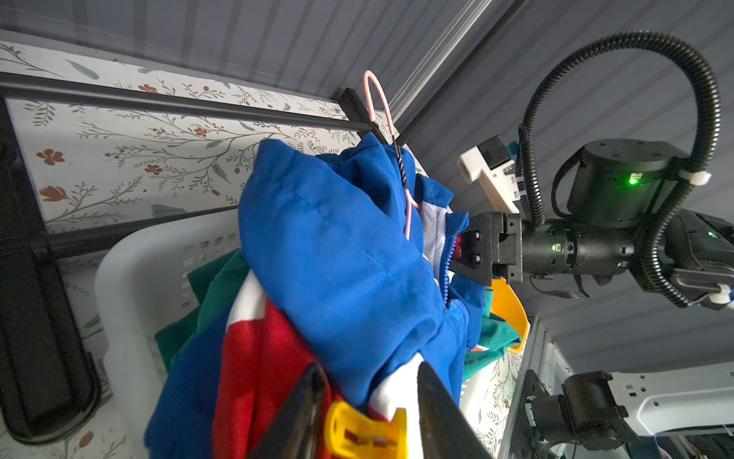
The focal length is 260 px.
Query: I'd like the distance from the camera to pixel <535, 342>.
Result: The depth of pixel <535, 342> is 651 mm.
Query: Say the depth of pixel <204, 135>.
Result: The picture puts pixel <204, 135> at a depth of 355 mm.
Query: Which is the closer of the two, pixel <603, 345> or pixel <319, 416>?
Result: Pixel <603, 345> and pixel <319, 416> differ in depth, and the closer of them is pixel <319, 416>.
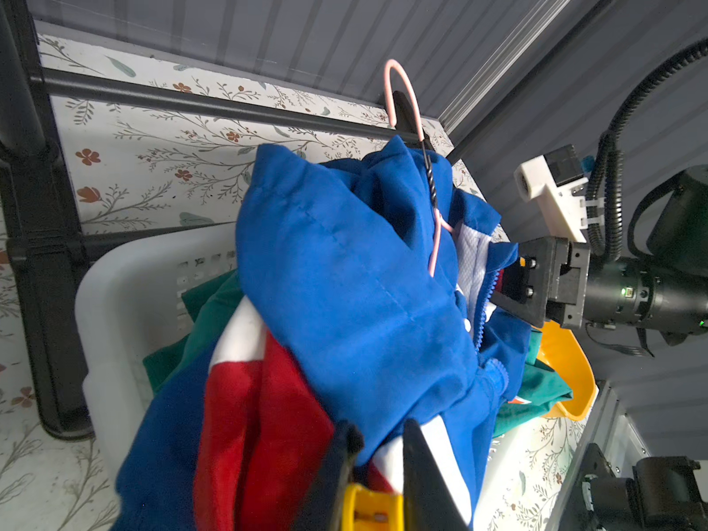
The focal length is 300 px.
Query: I'd like the distance from the camera to pixel <58, 241>.
Result: The depth of pixel <58, 241> is 220 mm.
Query: Say the depth of pixel <23, 453>.
Result: The picture puts pixel <23, 453> at a depth of 197 mm.
Query: Which is the closer of the two, pixel <81, 313> or pixel <666, 305>?
Result: Pixel <81, 313> and pixel <666, 305> differ in depth, and the closer of them is pixel <81, 313>.
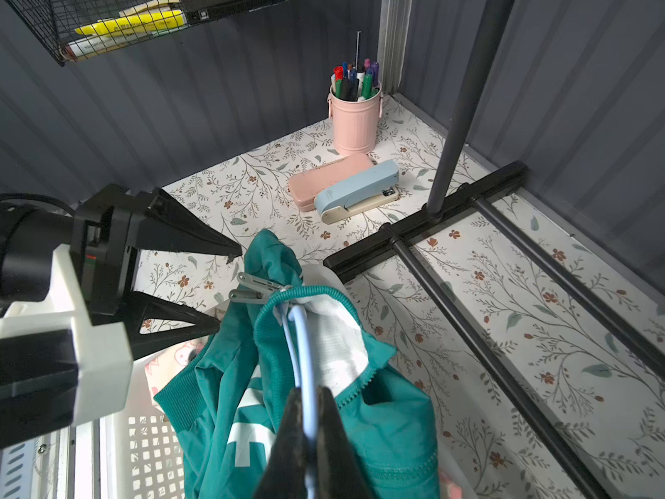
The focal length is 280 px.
Query: I'd like the distance from the camera to pixel <483, 310>.
Result: The depth of pixel <483, 310> is 407 mm.
Query: Say the depth of pixel <398, 226>.
Result: The picture puts pixel <398, 226> at a depth of 441 mm.
Query: Which is the closer of the two, pixel <240, 168> or pixel <210, 288>?
Result: Pixel <240, 168> and pixel <210, 288> differ in depth, and the closer of them is pixel <210, 288>.
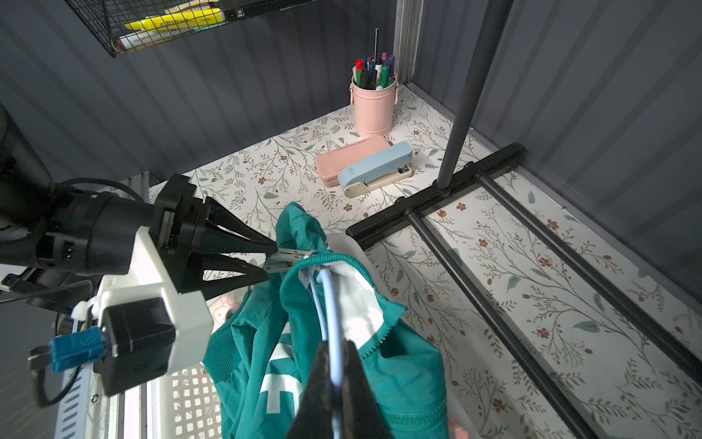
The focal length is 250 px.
Query: I'd like the distance from the camera to pixel <269, 19>.
Result: The depth of pixel <269, 19> is 506 mm.
Query: Say the depth of pixel <422, 82>.
Result: The picture puts pixel <422, 82> at a depth of 699 mm.
Query: Which is the closer of the two, pixel <601, 237> or pixel <409, 130>?
Result: Pixel <601, 237> and pixel <409, 130> differ in depth, and the closer of them is pixel <601, 237>.
